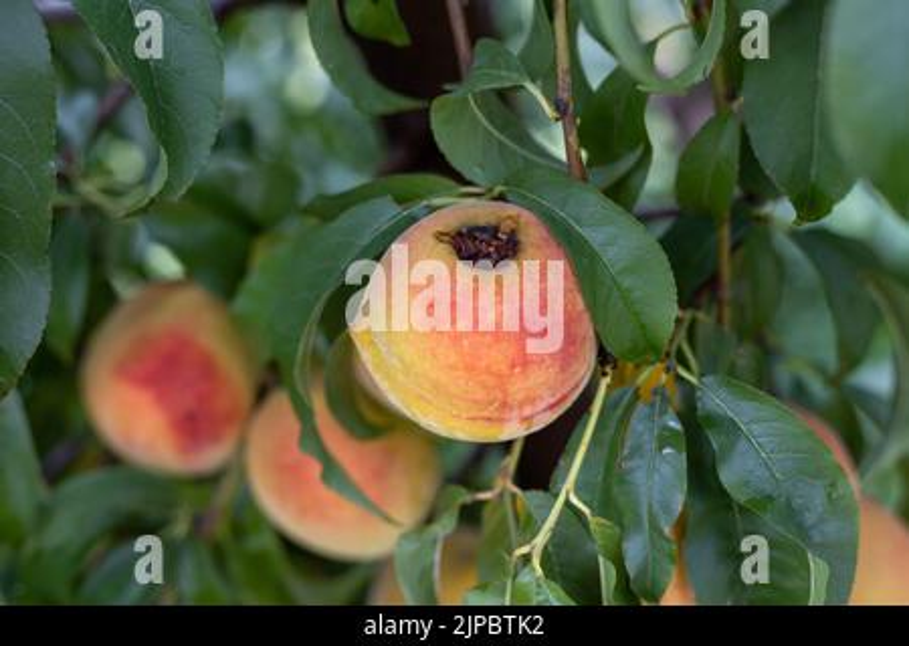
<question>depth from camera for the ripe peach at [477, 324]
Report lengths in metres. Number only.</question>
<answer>0.570</answer>
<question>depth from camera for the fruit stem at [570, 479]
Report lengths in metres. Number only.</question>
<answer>0.588</answer>
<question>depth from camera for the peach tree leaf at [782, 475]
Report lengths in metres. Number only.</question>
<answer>0.576</answer>
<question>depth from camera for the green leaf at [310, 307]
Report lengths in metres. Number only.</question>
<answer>0.606</answer>
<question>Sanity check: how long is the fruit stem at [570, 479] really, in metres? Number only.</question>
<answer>0.062</answer>
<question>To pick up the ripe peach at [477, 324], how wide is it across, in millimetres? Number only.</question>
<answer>67</answer>
